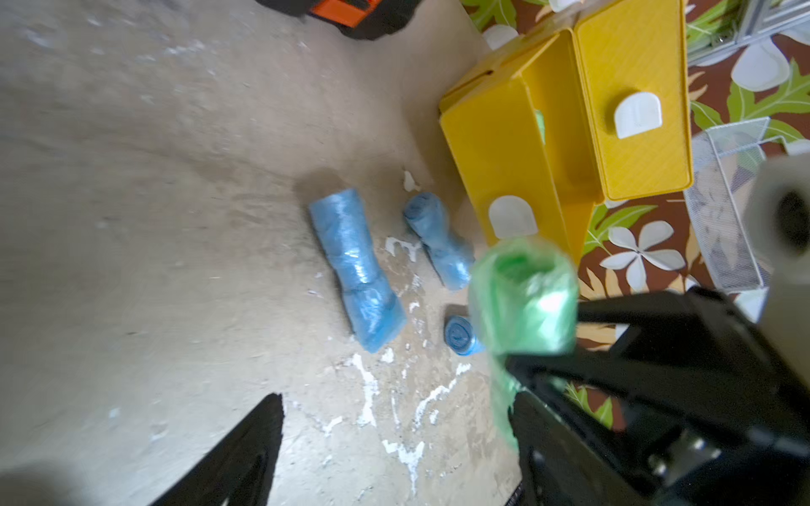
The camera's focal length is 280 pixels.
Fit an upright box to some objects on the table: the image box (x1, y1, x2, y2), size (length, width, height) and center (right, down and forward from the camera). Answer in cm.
blue plastic bottle: [309, 188, 406, 353], [10.2, 3.0, 3.7], [-3.9, 1.3, 20.2] cm

